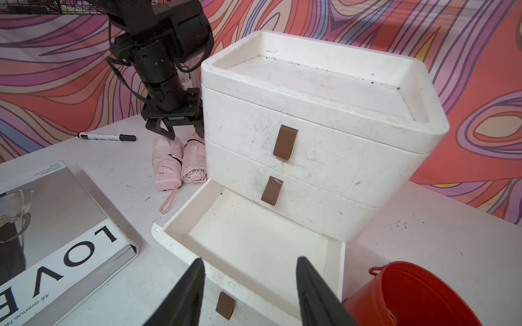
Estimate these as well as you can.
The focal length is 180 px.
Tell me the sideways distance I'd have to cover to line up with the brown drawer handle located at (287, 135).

40 mm right

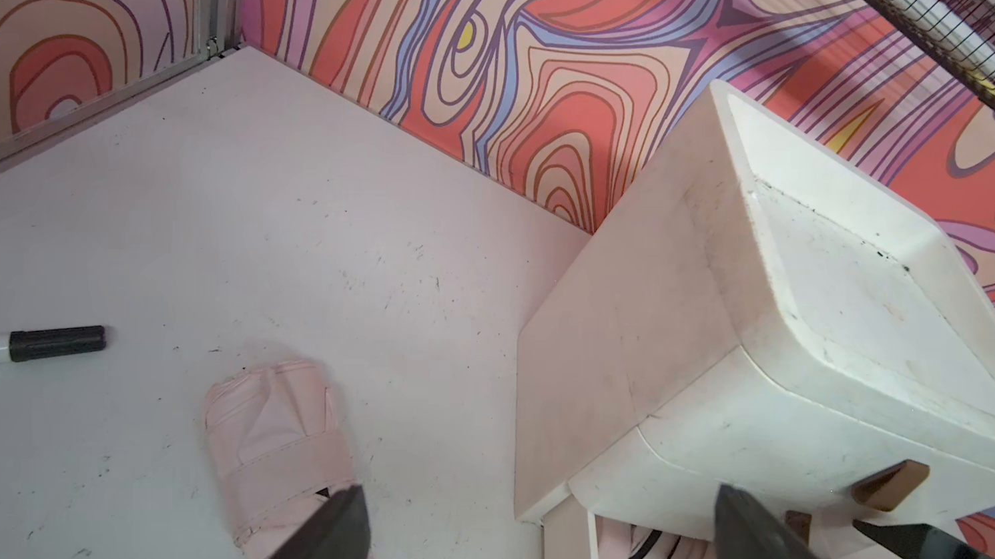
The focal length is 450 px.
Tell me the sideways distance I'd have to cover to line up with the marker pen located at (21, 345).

289 mm left

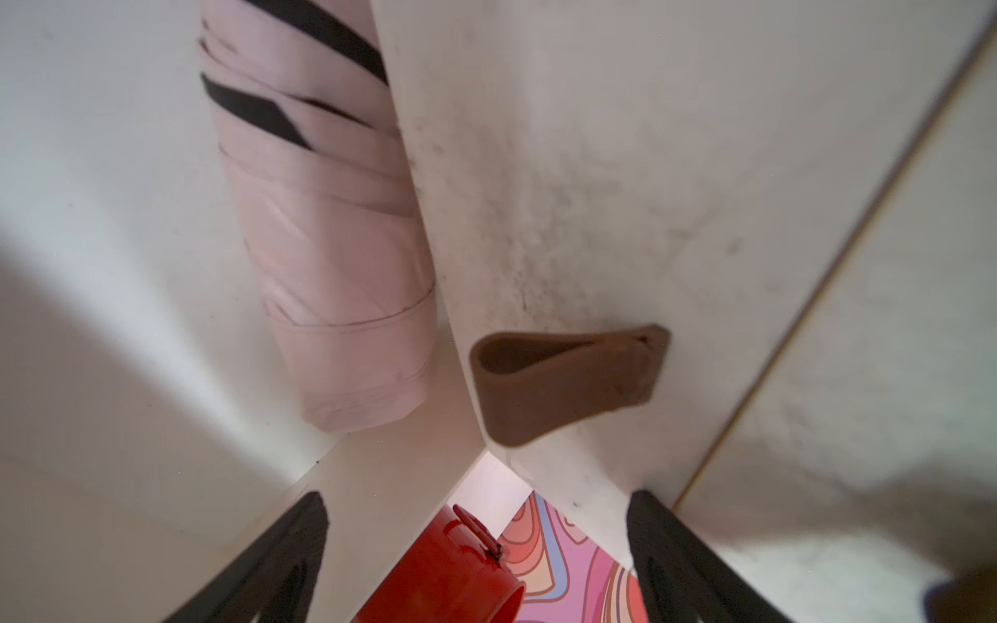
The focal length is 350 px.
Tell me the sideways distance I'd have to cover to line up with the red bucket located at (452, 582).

15 mm left

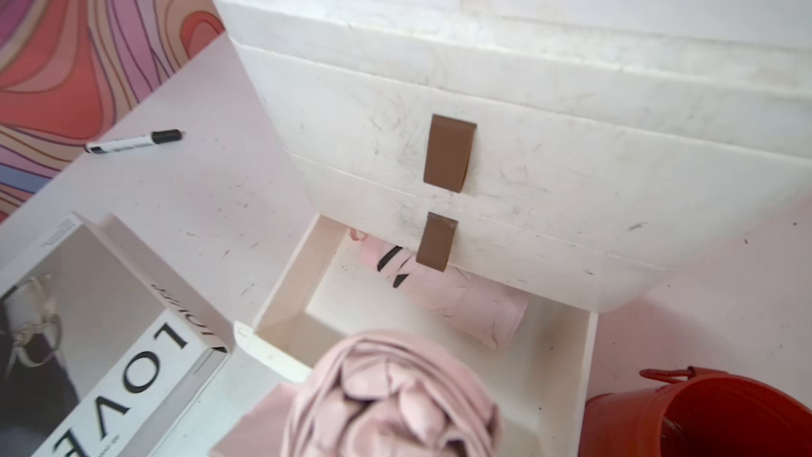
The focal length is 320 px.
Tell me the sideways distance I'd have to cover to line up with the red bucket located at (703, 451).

236 mm right

